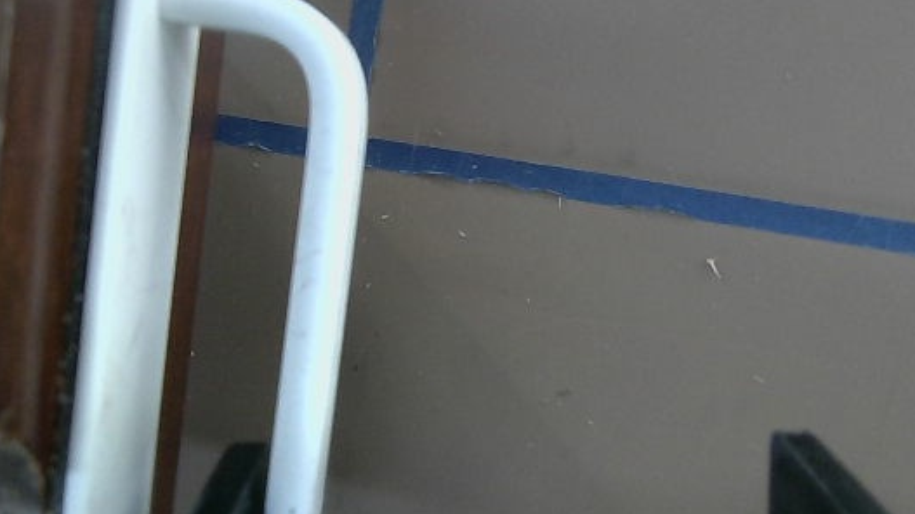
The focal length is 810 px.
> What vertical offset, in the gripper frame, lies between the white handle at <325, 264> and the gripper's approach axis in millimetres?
up 48 millimeters
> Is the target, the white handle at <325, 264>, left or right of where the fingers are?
left
